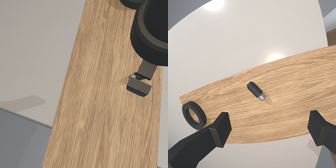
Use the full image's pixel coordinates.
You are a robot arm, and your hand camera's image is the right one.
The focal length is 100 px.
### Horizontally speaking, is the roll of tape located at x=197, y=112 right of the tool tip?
Nope

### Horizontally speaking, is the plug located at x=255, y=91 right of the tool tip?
Nope

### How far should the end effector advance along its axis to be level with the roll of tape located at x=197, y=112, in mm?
137 mm

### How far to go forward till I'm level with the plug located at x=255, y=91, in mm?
113 mm

